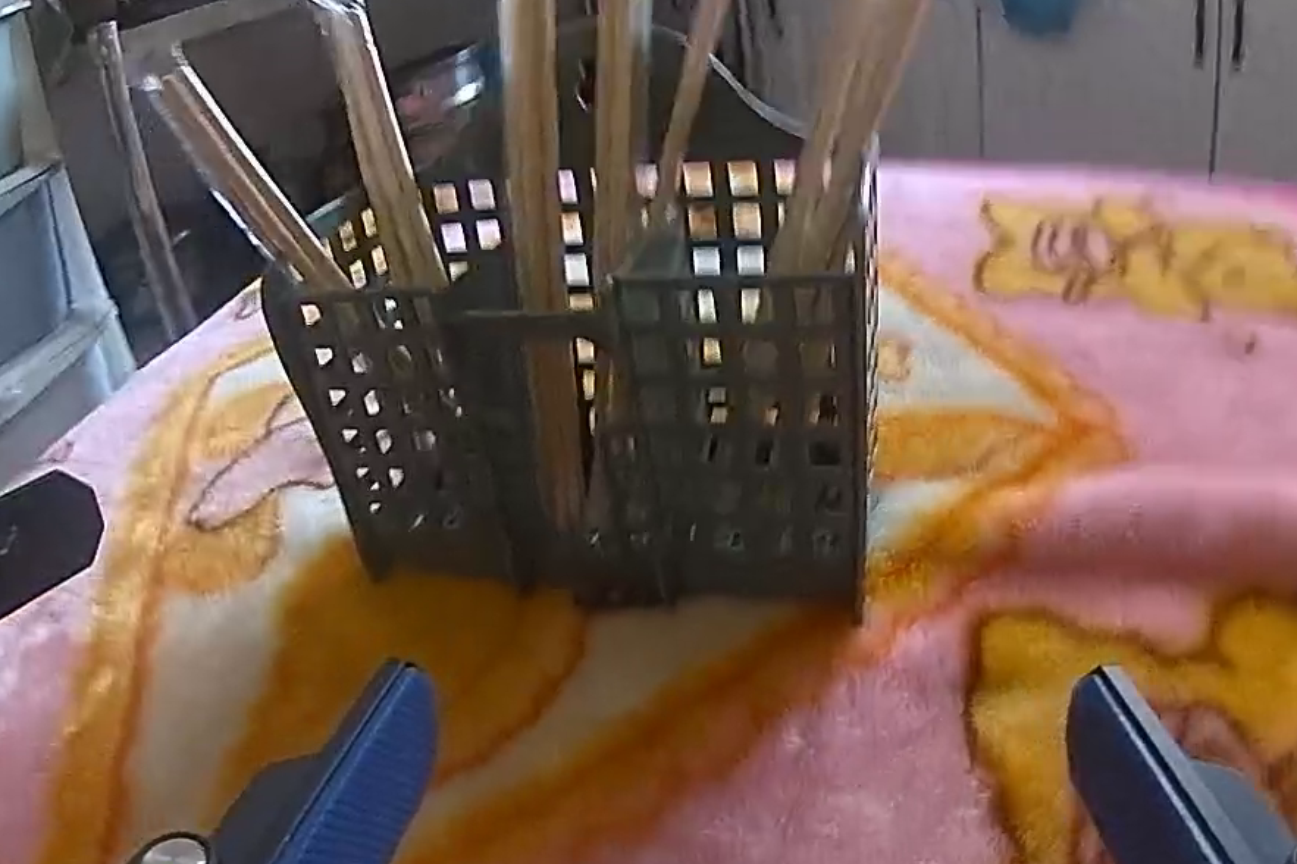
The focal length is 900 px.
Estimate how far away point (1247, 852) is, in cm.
7.2
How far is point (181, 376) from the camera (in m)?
0.457
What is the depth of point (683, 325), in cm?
22.0
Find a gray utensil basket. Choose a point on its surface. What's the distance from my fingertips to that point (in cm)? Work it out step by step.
Where the fingertips would meet: at (759, 690), depth ~ 12.9 cm
Gray utensil basket: at (724, 379), depth ~ 22.7 cm
Ahead = object depth - fingertip depth = 22.7 - 12.9 = 9.8 cm
Right of the fingertips ~ -0.8 cm
Down from the fingertips ~ -5.2 cm
Total distance = sqrt(ahead**2 + right**2 + down**2) = sqrt(9.8**2 + (-0.8)**2 + (-5.2)**2) = 11.1 cm
